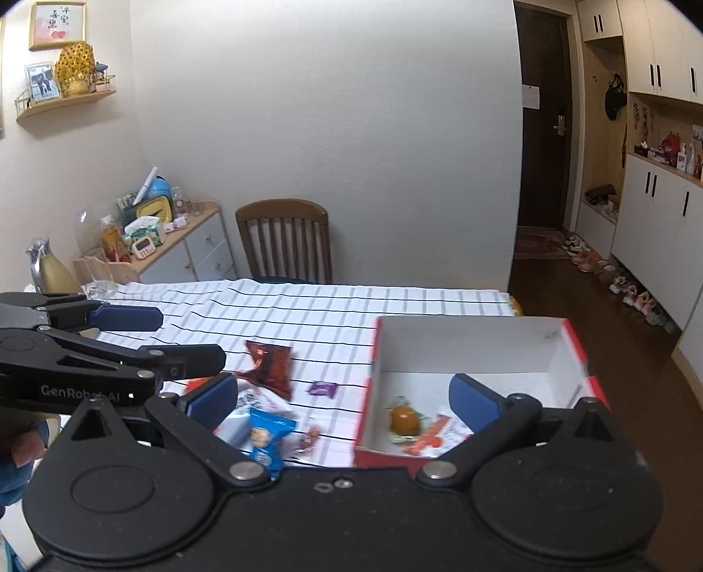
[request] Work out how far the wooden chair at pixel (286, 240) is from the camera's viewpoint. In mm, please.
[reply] Depth: 1317 mm.
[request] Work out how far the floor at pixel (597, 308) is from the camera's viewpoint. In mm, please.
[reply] Depth: 1601 mm.
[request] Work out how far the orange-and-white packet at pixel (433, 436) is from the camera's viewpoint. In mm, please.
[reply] Depth: 344 mm.
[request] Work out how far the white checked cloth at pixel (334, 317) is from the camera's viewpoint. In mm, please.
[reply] Depth: 605 mm.
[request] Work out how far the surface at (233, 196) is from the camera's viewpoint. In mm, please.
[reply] Depth: 1270 mm.
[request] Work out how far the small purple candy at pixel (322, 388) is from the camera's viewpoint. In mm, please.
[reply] Depth: 454 mm.
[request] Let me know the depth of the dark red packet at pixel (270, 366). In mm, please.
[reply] 453 mm from the camera.
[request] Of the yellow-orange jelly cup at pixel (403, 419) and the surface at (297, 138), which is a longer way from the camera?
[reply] My answer is the surface at (297, 138).
